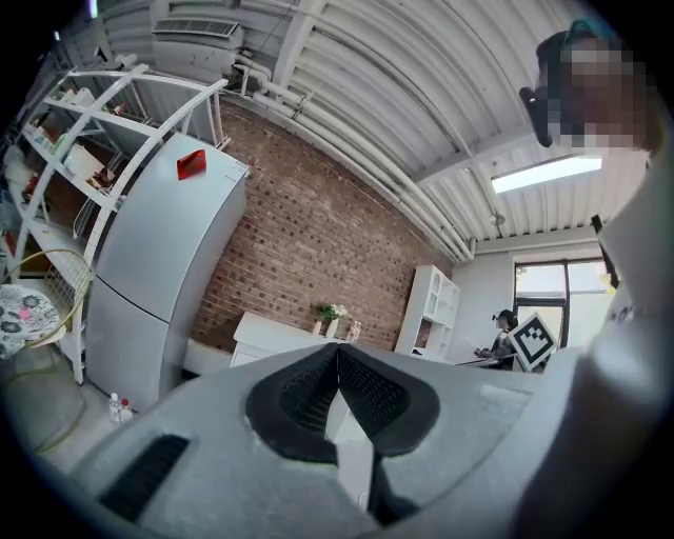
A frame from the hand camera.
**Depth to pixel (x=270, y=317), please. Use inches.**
Roughly 48.6 in.

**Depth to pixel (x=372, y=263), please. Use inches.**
Roughly 69.2 in.

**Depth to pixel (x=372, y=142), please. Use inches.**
Roughly 61.3 in.

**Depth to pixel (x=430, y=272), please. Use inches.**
Roughly 71.9 in.

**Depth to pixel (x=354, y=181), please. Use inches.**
Roughly 67.2 in.

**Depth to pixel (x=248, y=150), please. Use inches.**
Roughly 46.1 in.

